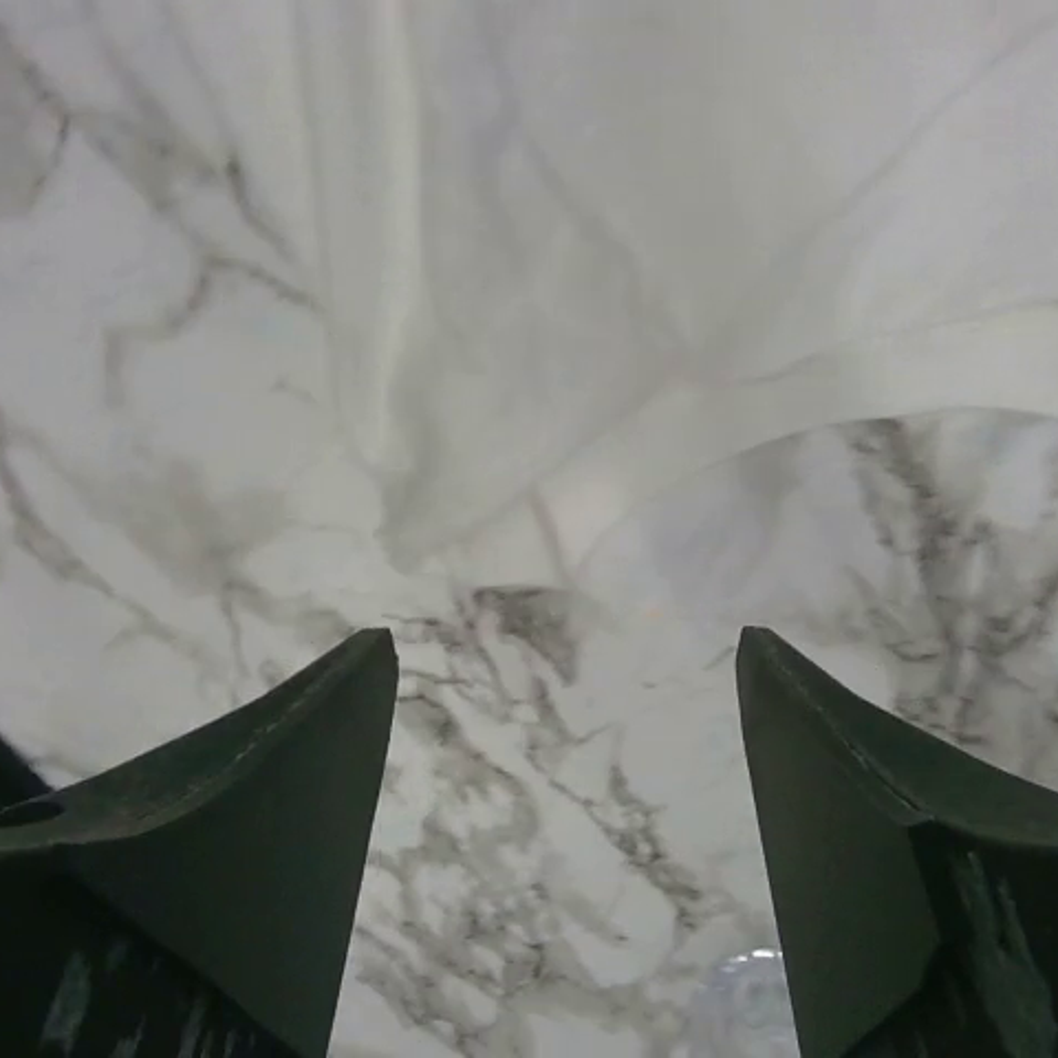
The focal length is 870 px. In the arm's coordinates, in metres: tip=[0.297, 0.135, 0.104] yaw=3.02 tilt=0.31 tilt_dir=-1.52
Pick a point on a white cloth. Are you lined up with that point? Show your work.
White cloth: pixel (640, 241)
Spot straight below the gripper: (593, 418)
Error right in the picture: about 0.011 m
Error up in the picture: about 0.047 m
Picture right, in the arm's axes = (cos(yaw), sin(yaw)) = (cos(3.02), sin(3.02)) = (-0.993, 0.121)
Picture up, in the arm's axes = (-sin(yaw), cos(yaw)) = (-0.121, -0.993)
Move = error right * picture right + error up * picture up = 0.011 * (-0.993, 0.121) + 0.047 * (-0.121, -0.993) = (-0.017, -0.045) m
Goal = tip + move = (0.297, 0.135) + (-0.017, -0.045) = (0.280, 0.090) m
Length of the move = sqrt((-0.017)^2 + (-0.045)^2) = 0.048 m
Lined up (within 0.02 m)? 0.048 >= 0.02, so no
